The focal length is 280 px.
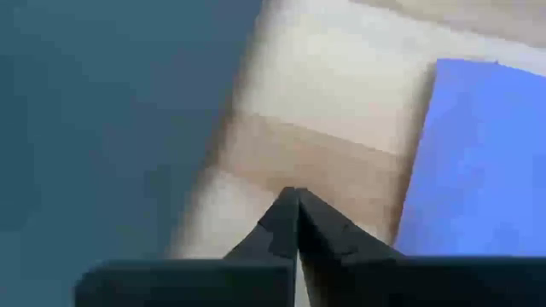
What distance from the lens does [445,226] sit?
112 mm

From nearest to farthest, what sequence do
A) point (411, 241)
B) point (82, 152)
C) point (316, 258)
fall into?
point (316, 258), point (411, 241), point (82, 152)

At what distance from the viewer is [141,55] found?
14.1 centimetres

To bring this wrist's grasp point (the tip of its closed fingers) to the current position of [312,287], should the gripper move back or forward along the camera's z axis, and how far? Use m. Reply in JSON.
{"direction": "back", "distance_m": 0.029}

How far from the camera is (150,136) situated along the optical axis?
134 mm

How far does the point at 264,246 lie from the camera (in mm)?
62

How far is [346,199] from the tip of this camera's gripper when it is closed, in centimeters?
2.2

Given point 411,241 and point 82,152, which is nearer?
point 411,241

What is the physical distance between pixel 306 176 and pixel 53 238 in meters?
0.120

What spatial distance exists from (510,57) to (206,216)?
0.153m

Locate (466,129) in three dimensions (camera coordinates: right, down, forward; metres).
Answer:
(0.083, -0.011, 0.118)

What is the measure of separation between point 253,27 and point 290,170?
72 millimetres

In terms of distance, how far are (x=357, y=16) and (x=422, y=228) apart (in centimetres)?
10.0

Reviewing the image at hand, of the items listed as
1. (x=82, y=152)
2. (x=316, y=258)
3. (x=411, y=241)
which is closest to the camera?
(x=316, y=258)

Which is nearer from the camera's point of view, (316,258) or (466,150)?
(316,258)

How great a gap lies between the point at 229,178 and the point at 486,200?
10.8 cm

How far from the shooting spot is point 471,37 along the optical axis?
0.415 ft

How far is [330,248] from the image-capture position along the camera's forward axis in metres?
0.063

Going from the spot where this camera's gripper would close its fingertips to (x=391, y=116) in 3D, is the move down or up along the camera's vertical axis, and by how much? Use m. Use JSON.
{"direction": "up", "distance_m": 0.035}

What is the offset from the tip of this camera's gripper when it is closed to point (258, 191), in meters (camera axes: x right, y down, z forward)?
(-0.017, -0.003, 0.010)

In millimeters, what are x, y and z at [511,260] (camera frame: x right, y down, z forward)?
(32, 14, 37)

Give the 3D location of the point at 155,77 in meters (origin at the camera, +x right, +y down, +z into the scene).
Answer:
(-0.059, -0.039, 0.138)

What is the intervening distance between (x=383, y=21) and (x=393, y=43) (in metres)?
0.012

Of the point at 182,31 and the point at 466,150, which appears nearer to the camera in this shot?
the point at 466,150

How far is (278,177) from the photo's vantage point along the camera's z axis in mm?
120

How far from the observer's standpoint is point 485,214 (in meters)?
0.112

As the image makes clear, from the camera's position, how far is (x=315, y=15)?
0.435 ft
